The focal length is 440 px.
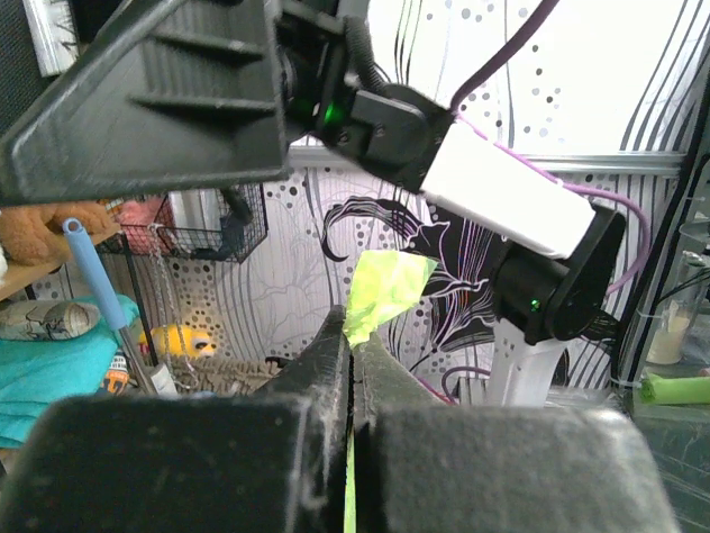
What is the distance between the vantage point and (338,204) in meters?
0.786

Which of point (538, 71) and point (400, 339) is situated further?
point (400, 339)

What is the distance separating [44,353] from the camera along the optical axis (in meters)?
0.537

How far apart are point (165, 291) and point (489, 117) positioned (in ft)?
2.368

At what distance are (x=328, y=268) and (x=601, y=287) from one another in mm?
543

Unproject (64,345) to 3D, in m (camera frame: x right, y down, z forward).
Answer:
(-0.373, 0.102, 0.553)

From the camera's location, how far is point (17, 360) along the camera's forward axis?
52.2 cm

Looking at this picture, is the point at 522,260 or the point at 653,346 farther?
the point at 653,346

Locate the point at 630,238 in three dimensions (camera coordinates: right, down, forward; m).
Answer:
(0.456, -0.046, 0.715)

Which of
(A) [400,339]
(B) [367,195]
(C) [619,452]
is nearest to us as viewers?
(C) [619,452]

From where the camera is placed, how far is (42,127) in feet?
0.389

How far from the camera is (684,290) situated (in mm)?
717

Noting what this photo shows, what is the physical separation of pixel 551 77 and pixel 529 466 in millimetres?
718

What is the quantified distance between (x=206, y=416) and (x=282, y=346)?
3.098ft

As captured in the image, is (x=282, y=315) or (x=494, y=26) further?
(x=282, y=315)

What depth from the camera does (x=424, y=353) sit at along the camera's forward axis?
2.908 feet

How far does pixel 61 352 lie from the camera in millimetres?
541

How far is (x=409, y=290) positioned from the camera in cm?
12.4

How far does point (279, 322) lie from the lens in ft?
3.041

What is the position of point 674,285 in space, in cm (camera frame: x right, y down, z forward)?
(53.2, 3.1, 71.6)

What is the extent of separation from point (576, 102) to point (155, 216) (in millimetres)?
678

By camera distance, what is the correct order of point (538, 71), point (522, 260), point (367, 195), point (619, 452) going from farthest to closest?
point (367, 195) → point (538, 71) → point (522, 260) → point (619, 452)

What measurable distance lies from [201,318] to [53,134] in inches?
35.29
